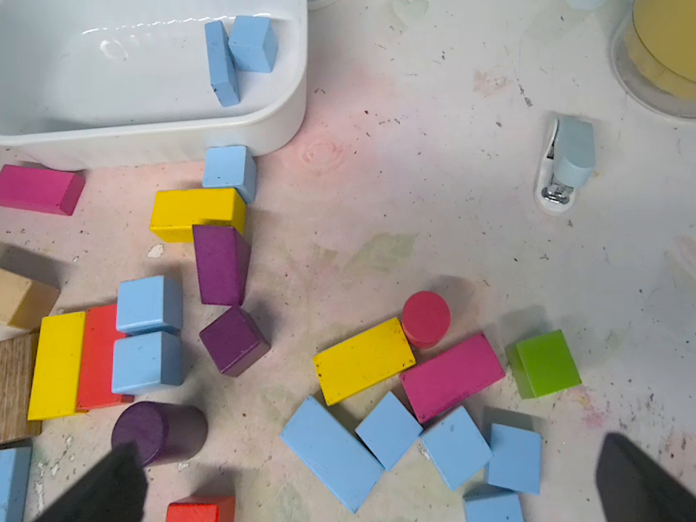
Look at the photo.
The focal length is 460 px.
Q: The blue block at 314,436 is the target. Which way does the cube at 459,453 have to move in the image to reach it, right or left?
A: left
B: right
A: A: left
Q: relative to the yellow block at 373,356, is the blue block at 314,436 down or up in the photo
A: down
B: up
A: A: down
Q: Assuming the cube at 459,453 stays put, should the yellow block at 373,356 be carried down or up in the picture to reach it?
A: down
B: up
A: A: down
